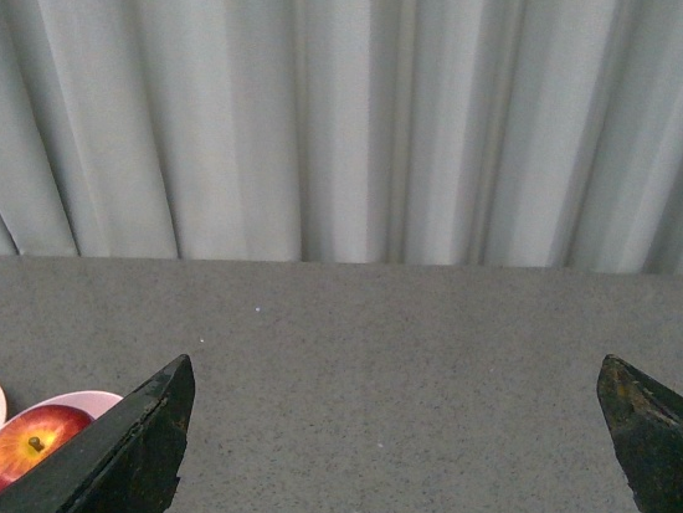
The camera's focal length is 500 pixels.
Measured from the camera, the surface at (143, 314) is 0.60 m away.
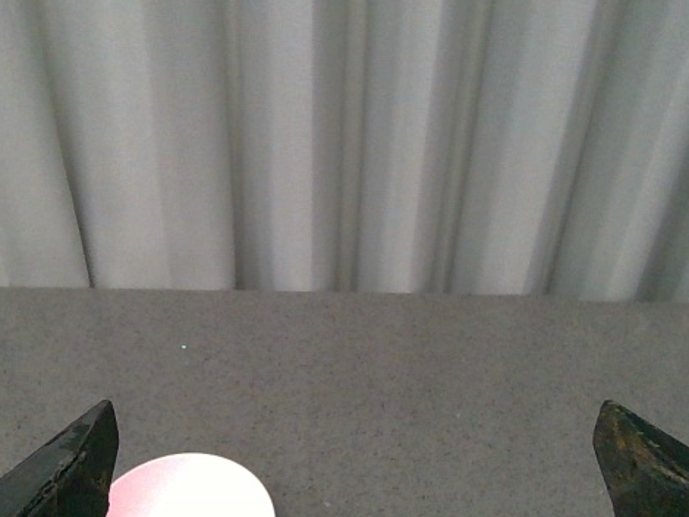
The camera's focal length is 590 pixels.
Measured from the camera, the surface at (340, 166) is 0.67 m away.
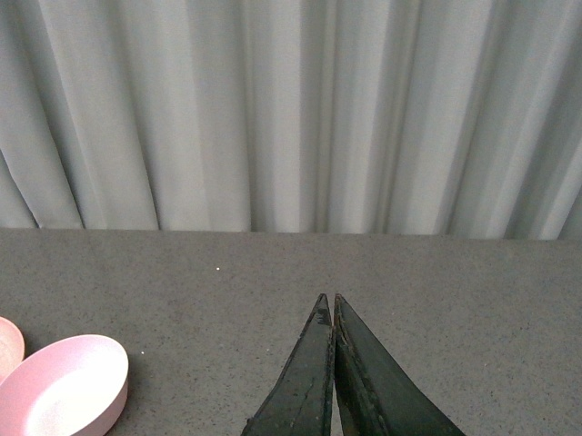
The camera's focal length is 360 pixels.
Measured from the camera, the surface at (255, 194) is 0.69 m away.
